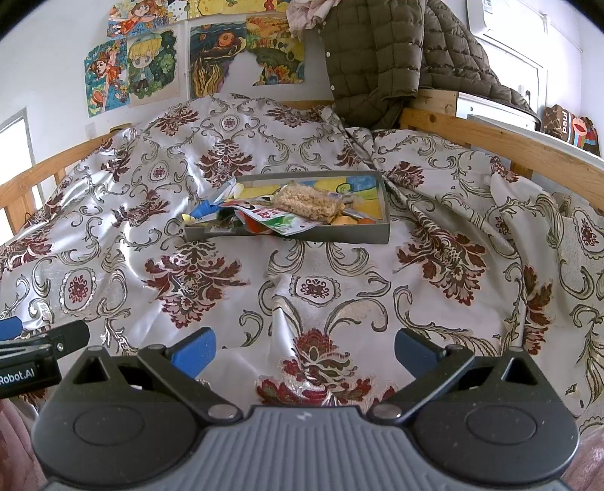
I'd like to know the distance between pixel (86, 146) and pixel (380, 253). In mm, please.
1027 mm
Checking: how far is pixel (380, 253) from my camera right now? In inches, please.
15.1 in
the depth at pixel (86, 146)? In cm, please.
70.7 cm
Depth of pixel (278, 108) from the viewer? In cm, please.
83.9 cm
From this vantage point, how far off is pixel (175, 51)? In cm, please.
86.8 cm
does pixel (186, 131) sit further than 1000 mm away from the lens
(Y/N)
N
